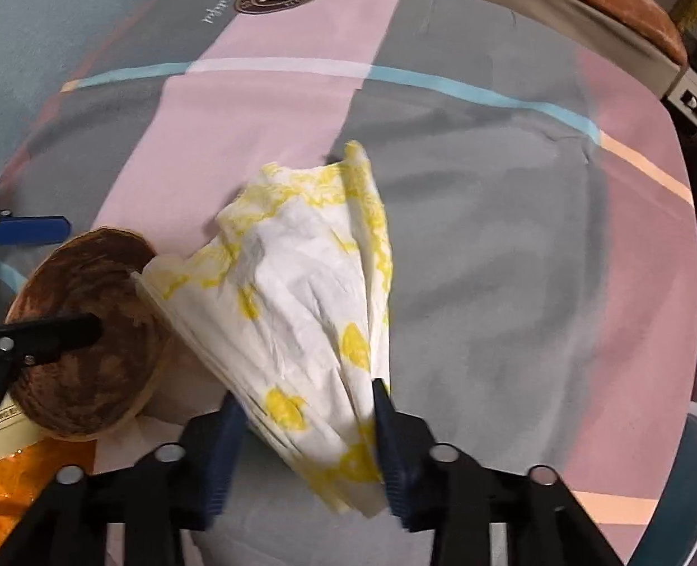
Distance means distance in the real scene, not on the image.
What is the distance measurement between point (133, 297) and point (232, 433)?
0.361 feet

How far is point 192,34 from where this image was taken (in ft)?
0.723

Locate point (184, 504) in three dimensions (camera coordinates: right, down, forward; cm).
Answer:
(-3.4, 4.7, 5.6)

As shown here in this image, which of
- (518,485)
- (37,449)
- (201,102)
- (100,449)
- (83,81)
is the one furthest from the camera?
(83,81)

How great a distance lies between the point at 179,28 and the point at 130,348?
28.9cm

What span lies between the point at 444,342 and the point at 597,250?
0.101 metres

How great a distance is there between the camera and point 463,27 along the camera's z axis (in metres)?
0.198

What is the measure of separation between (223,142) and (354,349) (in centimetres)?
14.4

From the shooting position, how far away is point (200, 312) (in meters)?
0.113

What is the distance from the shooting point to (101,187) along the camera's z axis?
0.589ft

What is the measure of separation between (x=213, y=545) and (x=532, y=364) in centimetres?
16.8

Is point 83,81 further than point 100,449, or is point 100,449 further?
point 83,81

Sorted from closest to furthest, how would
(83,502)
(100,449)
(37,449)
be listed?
(83,502) < (37,449) < (100,449)

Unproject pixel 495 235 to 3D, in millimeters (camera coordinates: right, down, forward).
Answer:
(69, -23, 151)

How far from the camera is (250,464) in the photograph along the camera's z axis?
129 mm

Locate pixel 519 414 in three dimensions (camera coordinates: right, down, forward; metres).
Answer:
(0.076, 0.055, 0.128)

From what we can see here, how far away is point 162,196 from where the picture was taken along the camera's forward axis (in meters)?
0.171

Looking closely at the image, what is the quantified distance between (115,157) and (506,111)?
9.97 inches

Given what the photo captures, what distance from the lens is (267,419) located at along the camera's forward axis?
0.096m

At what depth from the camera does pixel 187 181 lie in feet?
0.566

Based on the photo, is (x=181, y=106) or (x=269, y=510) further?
(x=181, y=106)

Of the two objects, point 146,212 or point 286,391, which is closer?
point 286,391

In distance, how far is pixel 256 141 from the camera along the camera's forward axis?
17.6 centimetres
